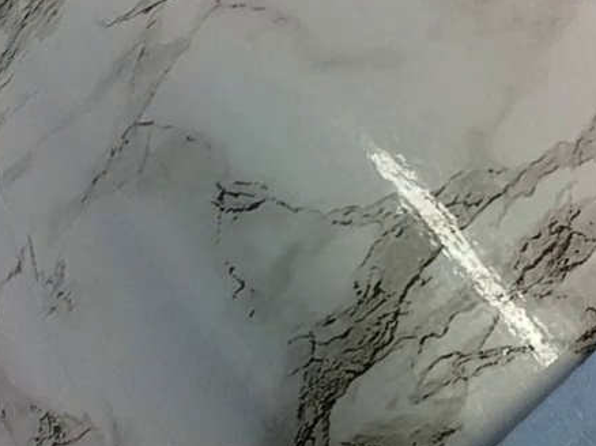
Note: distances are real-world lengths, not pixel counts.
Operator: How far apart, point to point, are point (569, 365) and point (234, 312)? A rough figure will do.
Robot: about 8 cm
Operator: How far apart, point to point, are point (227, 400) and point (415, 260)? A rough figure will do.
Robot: about 6 cm
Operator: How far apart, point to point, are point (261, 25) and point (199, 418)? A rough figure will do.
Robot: about 11 cm
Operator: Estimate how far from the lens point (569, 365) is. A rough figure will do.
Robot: about 9 cm
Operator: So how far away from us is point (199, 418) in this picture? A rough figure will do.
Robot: about 11 cm
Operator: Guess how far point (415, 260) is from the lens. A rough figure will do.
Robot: about 10 cm
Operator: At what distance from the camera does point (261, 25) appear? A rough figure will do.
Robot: about 12 cm
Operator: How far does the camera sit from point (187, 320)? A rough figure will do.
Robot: about 11 cm
